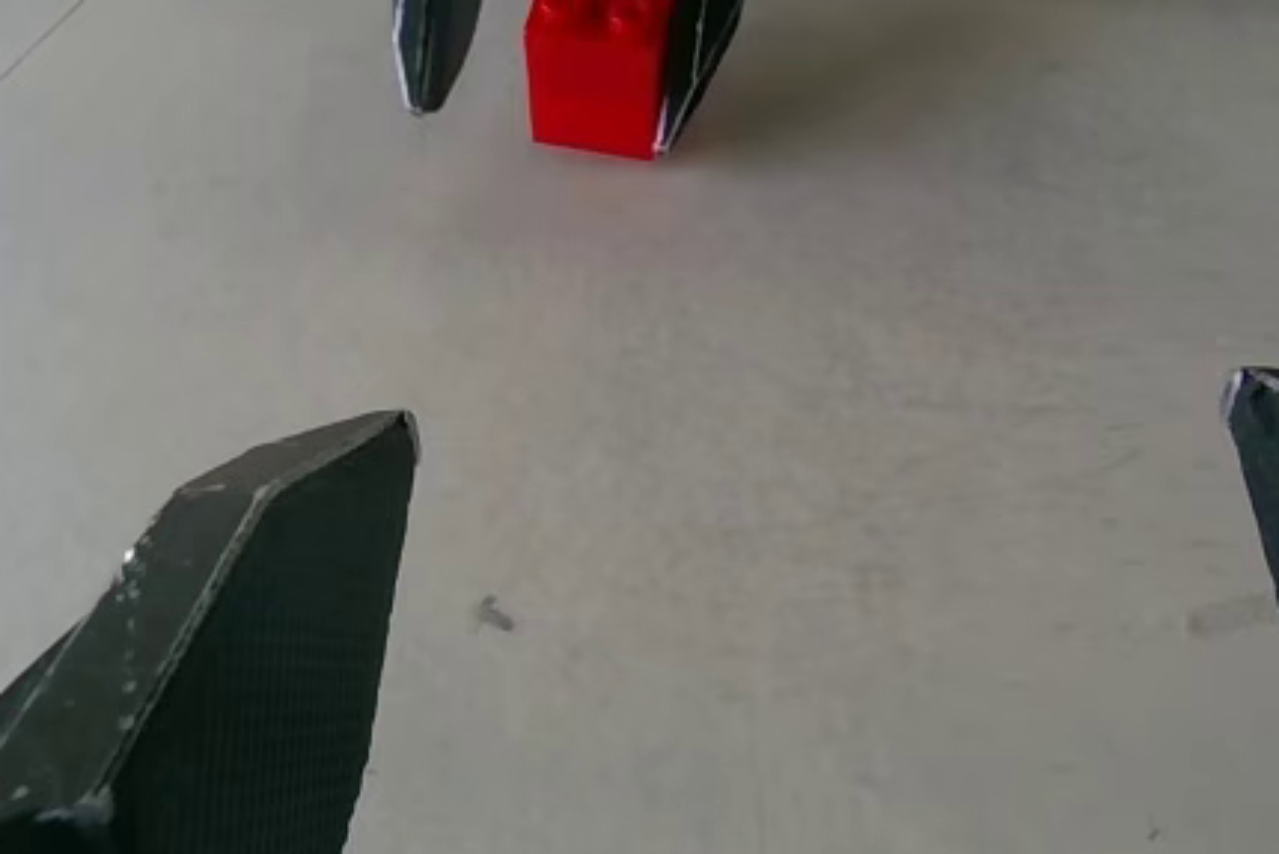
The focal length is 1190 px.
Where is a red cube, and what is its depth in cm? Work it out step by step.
Pixel: (602, 10)
Edges: (528, 40), (663, 57)
Apparent size = sqrt((663 - 528)^2 + (57 - 40)^2) = 136 px
Real size ≈ 3.2 cm
Depth = focal length * real size / apparent size = 1190 * 3.2 / 136 = 28.0 cm
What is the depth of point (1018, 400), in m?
0.228
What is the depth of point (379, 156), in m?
0.293
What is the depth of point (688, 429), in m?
0.229
